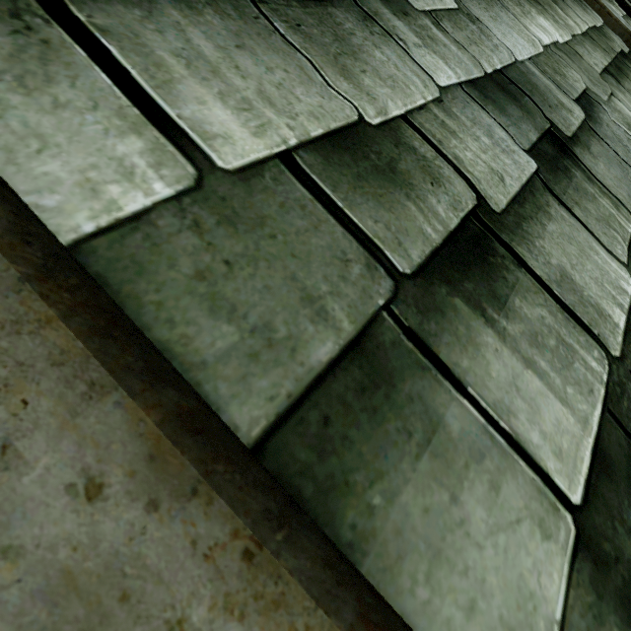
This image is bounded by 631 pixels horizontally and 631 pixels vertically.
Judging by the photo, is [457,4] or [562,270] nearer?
[562,270]

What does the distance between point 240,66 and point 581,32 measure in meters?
5.43

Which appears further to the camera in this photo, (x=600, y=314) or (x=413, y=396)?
(x=600, y=314)

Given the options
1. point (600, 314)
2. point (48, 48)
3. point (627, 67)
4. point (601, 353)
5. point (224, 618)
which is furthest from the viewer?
point (627, 67)

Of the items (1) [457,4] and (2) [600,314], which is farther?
(1) [457,4]

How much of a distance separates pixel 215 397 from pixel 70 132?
67 cm

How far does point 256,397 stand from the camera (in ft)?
2.10

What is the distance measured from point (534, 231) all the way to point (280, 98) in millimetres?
1209

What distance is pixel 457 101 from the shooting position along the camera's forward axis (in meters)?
1.64

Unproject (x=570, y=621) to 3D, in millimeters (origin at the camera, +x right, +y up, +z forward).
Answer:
(597, -717, 739)

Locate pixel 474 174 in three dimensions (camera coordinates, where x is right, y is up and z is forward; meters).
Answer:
(0.70, 0.62, 1.38)

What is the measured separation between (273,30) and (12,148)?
41.3 inches

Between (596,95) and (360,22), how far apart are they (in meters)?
2.89

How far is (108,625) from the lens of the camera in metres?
0.35

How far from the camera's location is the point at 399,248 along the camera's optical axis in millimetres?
994

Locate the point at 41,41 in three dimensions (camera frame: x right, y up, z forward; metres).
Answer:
(-0.66, 0.66, 0.77)

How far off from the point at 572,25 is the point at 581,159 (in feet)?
11.2

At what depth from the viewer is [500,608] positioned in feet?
2.20

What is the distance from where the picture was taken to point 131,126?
77cm

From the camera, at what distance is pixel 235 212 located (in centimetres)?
81

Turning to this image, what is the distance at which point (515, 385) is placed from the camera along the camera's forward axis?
96 centimetres

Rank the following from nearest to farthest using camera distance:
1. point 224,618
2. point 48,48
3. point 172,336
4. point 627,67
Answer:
point 224,618 → point 172,336 → point 48,48 → point 627,67

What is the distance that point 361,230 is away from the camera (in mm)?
956
